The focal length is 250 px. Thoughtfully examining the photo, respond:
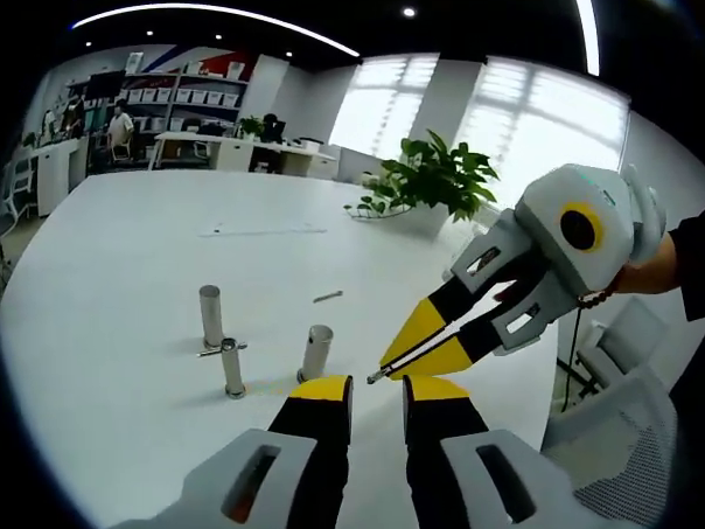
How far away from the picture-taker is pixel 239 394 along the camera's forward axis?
176 millimetres

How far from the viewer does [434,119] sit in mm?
2520

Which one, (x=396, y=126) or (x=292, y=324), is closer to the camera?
(x=292, y=324)

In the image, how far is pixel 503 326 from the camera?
0.398 feet

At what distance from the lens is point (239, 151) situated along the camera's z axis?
2.442 m

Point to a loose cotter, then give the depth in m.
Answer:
[327,294], 0.355 m

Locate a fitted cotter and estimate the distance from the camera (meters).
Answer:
(222, 350), 0.148 meters

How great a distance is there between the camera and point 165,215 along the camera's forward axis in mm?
404

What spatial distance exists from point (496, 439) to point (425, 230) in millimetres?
834

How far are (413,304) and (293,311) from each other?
204 mm

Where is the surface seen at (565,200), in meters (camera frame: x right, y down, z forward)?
(0.101, -0.032, 0.083)

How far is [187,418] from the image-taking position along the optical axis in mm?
136

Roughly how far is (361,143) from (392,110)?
0.760 m

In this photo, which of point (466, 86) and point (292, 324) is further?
point (466, 86)

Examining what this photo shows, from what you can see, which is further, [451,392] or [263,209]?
[263,209]

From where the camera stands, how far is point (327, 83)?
4288 millimetres

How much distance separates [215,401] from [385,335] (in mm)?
221

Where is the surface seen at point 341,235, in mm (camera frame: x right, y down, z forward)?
(-26, -69, 586)

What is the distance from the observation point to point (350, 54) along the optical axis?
3.291 m
